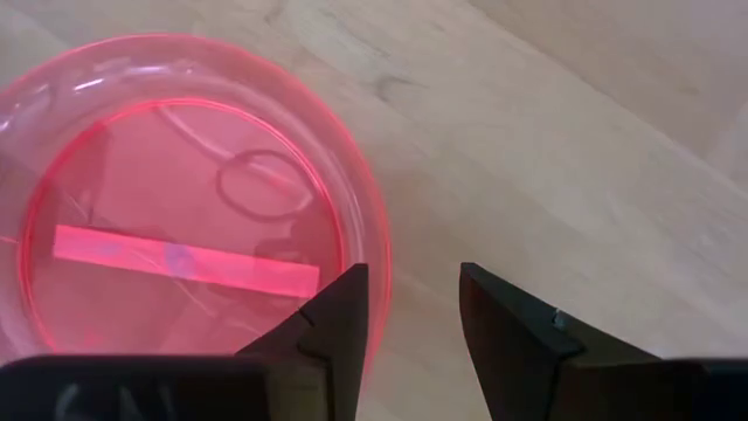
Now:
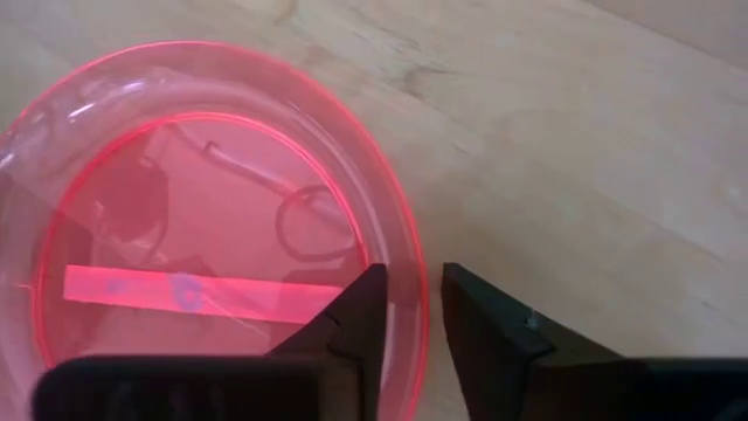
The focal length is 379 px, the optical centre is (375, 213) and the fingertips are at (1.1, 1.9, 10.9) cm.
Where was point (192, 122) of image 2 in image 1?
[182, 104]
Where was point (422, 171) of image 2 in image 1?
[384, 163]
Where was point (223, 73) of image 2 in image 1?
[221, 68]
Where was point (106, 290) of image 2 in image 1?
[96, 251]
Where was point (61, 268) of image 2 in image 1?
[50, 227]
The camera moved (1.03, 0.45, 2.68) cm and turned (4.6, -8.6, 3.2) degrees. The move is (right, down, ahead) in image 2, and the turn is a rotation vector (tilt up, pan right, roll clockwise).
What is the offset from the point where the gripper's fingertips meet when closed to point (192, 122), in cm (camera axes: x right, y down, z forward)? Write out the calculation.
Same point in image 1: (182, 104)
Lens distortion: small
Corrected for the turn = (182, 104) rotated by (-4.6, 8.6, -3.2) degrees = (247, 150)
Shift in x = 247 − 192 = 55 px
Pixels from centre = 247 − 375 = -128 px
Depth = (focal length × move right − pixels from centre × move ahead) / shift = (379 × 1.03 − (-128) × 2.68) / 55 = (390.37 − (-343.04)) / 55 = 733.41 / 55 = 13.3 cm
Right of the camera = (x − centre x) × depth / focal length = (192 − 375) × 13.3 / 379 = -6.4 cm
Down from the camera = (y − centre y) × depth / focal length = (122 − 213) × 13.3 / 379 = -3.2 cm
From the fingertips = (right, down, depth) − fingertips = (-6.4, -3.2, 13.3) − (1.1, 1.9, 10.9) = (-7.5, -5.1, 2.4) cm
Would closing now pinch that exact spot? no
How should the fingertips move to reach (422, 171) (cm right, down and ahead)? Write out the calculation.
Same point in image 1: (384, 163)
Lens distortion: small
Corrected for the turn = (384, 163) rotated by (-4.6, 8.6, -3.2) degrees = (439, 191)
Shift in y = 191 − 171 = 20 px
Pixels from centre = 191 − 213 = -22 px
Depth = (focal length × move down − pixels from centre × move ahead) / shift = (379 × 0.45 − (-22) × 2.68) / 20 = (170.55 − (-58.96)) / 20 = 229.51 / 20 = 11.5 cm
Right of the camera = (x − centre x) × depth / focal length = (422 − 375) × 11.5 / 379 = 1.4 cm
Down from the camera = (y − centre y) × depth / focal length = (171 − 213) × 11.5 / 379 = -1.3 cm
From the fingertips = (right, down, depth) − fingertips = (1.4, -1.3, 11.5) − (1.1, 1.9, 10.9) = (0.3, -3.2, 0.6) cm
Would closing now pinch that exact spot? no
